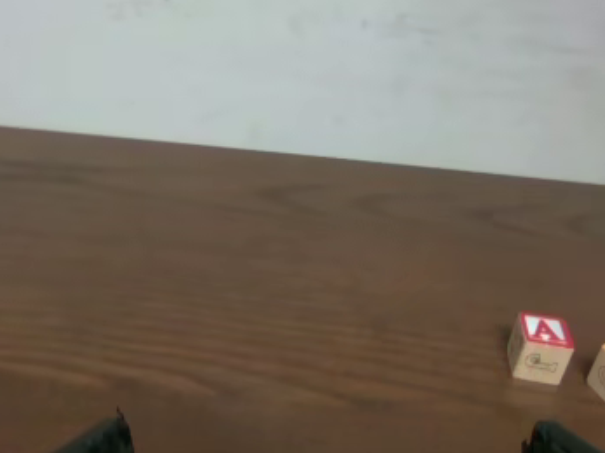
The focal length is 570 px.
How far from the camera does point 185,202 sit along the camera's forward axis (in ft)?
1.649

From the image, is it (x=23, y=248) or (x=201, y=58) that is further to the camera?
(x=201, y=58)

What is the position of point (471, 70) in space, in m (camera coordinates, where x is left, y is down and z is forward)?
(-0.168, -0.154, 0.559)

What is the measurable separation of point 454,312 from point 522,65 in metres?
0.292

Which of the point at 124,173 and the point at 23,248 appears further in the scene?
the point at 124,173

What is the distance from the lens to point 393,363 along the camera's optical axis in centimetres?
34.8

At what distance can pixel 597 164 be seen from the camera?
59.7 centimetres

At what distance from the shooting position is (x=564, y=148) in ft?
1.939

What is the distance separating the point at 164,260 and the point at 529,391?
10.55 inches

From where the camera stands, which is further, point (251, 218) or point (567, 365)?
point (251, 218)

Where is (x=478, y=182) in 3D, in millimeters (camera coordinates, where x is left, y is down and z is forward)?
(-186, -47, 590)

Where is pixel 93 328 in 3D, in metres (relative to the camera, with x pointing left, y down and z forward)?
(0.130, 0.064, 0.357)

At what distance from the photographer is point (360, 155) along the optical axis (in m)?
0.607

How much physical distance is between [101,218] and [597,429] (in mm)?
389

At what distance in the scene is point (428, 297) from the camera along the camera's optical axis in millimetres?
410

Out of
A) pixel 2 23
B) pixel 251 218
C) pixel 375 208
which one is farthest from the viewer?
pixel 2 23

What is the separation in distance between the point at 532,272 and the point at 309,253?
181mm

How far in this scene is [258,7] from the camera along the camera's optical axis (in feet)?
1.784

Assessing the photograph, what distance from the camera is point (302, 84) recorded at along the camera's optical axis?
0.575 m

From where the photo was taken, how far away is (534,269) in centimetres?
45.4

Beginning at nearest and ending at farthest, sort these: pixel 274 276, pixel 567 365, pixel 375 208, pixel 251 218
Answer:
1. pixel 567 365
2. pixel 274 276
3. pixel 251 218
4. pixel 375 208

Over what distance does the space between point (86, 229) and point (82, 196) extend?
0.059 m

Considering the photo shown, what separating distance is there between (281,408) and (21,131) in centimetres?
45.7
